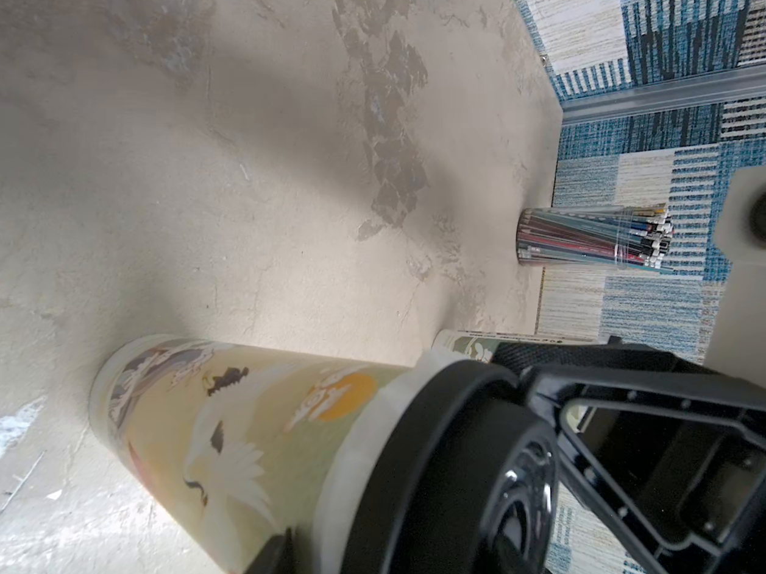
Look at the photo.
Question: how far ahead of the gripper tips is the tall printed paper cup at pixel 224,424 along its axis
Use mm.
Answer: Around 28 mm to go.

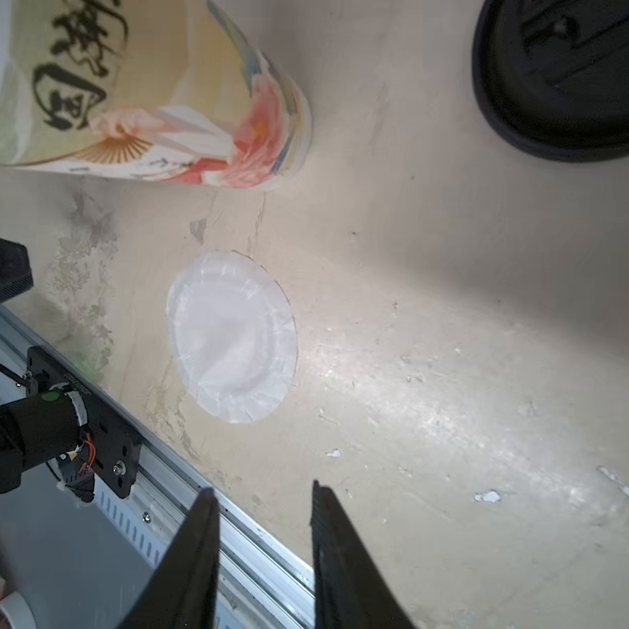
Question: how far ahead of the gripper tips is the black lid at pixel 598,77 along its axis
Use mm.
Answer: Around 80 mm to go.

